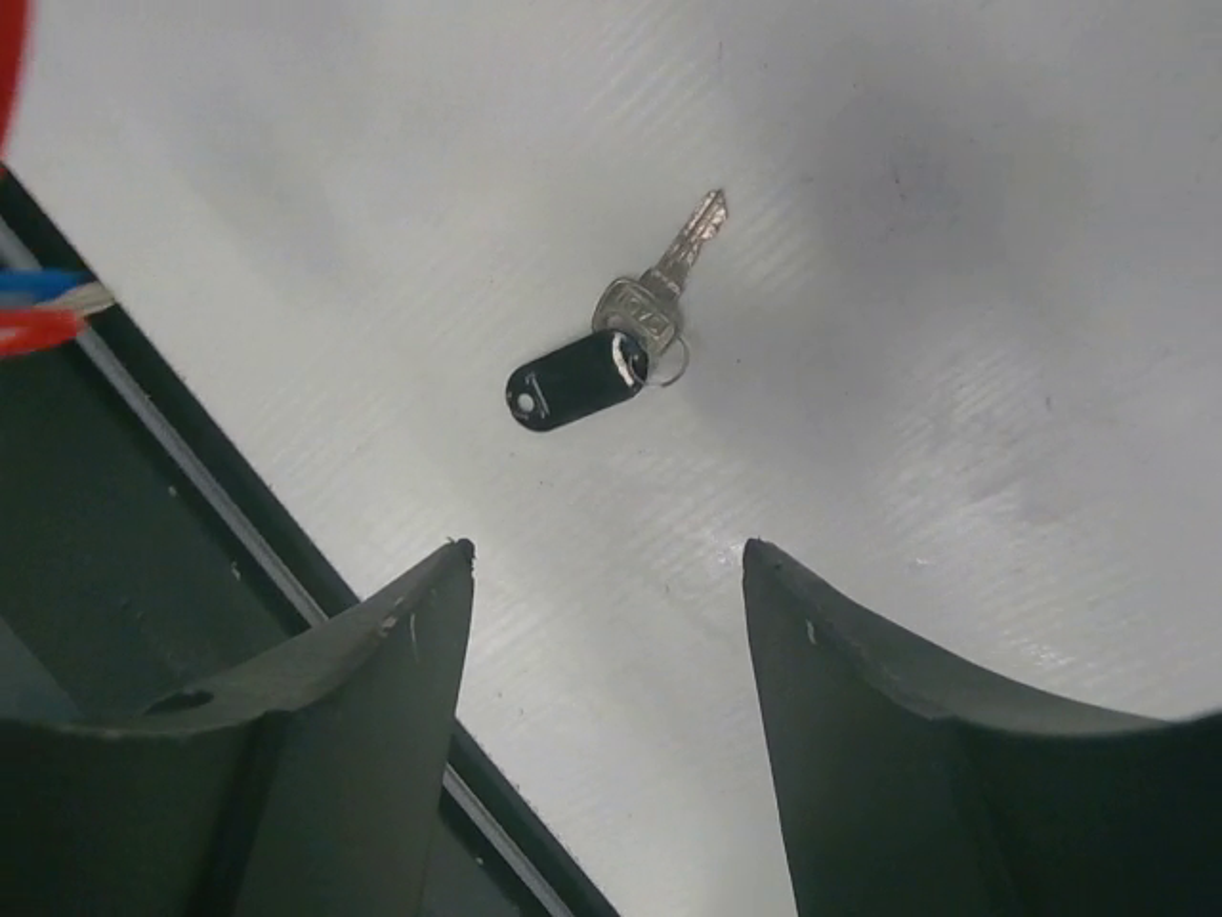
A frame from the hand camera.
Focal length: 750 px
Depth estimate for the black key at 596,371, please. Measure in metres.
0.219 m.

the black key at 596,371, width
Measure in metres.
0.020 m.

